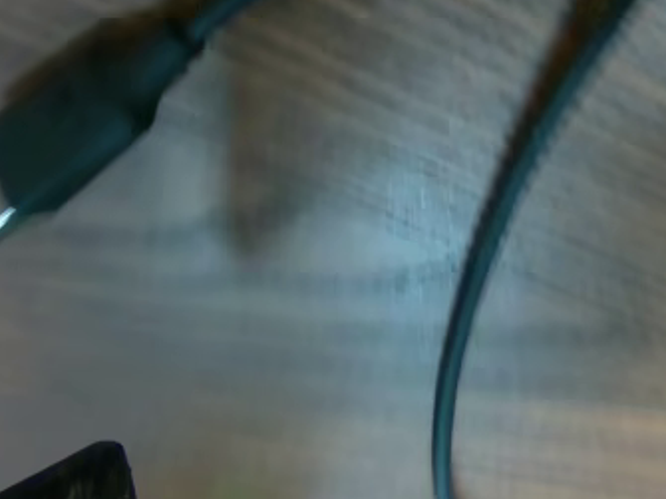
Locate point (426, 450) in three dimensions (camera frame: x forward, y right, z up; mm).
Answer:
(145, 21, -45)

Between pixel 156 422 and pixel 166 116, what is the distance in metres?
0.078

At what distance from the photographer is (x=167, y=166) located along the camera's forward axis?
0.111m

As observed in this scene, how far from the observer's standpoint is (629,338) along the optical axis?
114 millimetres

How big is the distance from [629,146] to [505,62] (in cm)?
2.3

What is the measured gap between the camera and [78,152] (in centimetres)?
10.1

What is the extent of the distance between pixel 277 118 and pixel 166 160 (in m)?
0.021

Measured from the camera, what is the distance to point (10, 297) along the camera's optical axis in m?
0.137

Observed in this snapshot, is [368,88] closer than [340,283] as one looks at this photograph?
Yes

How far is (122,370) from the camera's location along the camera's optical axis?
0.475 ft

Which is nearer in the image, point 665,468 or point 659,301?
point 659,301

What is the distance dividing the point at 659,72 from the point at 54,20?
0.086 metres

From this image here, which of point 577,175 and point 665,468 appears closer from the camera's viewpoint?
point 577,175

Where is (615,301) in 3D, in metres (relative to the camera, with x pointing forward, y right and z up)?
(0.110, 0.051, -0.009)

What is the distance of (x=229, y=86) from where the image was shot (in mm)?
100

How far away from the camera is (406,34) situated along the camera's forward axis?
8.9 centimetres

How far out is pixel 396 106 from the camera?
0.315 ft

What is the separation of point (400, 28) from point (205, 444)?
0.108 metres

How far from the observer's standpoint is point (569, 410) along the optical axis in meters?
0.129

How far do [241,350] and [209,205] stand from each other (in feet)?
0.114

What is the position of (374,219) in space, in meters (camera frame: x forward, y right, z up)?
(0.109, 0.007, 0.005)
